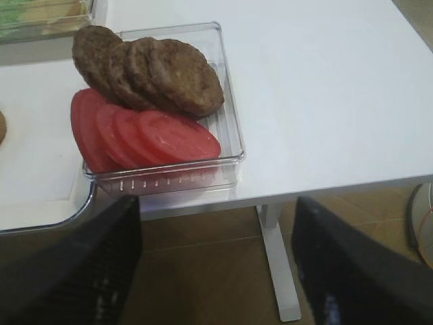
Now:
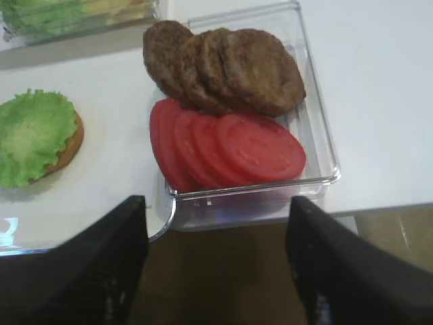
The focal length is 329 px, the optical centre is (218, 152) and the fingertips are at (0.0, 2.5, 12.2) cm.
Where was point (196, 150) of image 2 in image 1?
[117, 133]
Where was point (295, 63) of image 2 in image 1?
[216, 75]
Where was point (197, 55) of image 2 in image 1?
[125, 57]
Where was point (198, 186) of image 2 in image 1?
[116, 167]
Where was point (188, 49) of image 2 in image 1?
[117, 50]
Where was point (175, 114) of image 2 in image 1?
[99, 104]
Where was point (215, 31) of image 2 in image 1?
[143, 39]
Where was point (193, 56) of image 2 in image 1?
[122, 58]
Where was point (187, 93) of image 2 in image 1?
[113, 88]
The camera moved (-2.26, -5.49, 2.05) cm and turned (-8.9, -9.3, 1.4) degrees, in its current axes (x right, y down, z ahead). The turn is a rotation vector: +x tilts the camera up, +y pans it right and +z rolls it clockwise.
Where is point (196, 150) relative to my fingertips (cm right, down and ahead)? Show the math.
In image 1: (117, 133)
Lens distortion: small
Without the rotation = (117, 133) rotated by (8.9, 9.3, -1.4) degrees = (171, 84)
Parallax in y = 84 - 150 = -66 px
Pixels from centre = 84 - 152 = -68 px
Depth = (focal length · move down - pixels from centre · move ahead) / parallax = (329 · (-5.49) - (-68) · 2.05) / (-66) = (-1806.21 - (-139.4)) / (-66) = -1666.81 / (-66) = 25.3 cm
Right of the camera = (x - centre x) · depth / focal length = (196 - 218) · 25.3 / 329 = -1.7 cm
Down from the camera = (y - centre y) · depth / focal length = (150 - 152) · 25.3 / 329 = -0.2 cm
From the fingertips = (right, down, depth) - fingertips = (-1.7, -0.2, 25.3) - (0.0, 2.5, 12.2) = (-1.7, -2.7, 13.1) cm
Between the fingers? no
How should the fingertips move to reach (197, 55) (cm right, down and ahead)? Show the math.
In image 1: (125, 57)
Lens distortion: small
Without the rotation = (125, 57) rotated by (8.9, 9.3, -1.4) degrees = (174, 5)
Parallax in y = 5 - 55 = -50 px
Pixels from centre = 5 - 152 = -147 px
Depth = (focal length · move down - pixels from centre · move ahead) / parallax = (329 · (-5.49) - (-147) · 2.05) / (-50) = (-1806.21 - (-301.35)) / (-50) = -1504.86 / (-50) = 30.1 cm
Right of the camera = (x - centre x) · depth / focal length = (197 - 218) · 30.1 / 329 = -1.9 cm
Down from the camera = (y - centre y) · depth / focal length = (55 - 152) · 30.1 / 329 = -8.9 cm
From the fingertips = (right, down, depth) - fingertips = (-1.9, -8.9, 30.1) - (0.0, 2.5, 12.2) = (-1.9, -11.4, 17.9) cm
Between the fingers? no
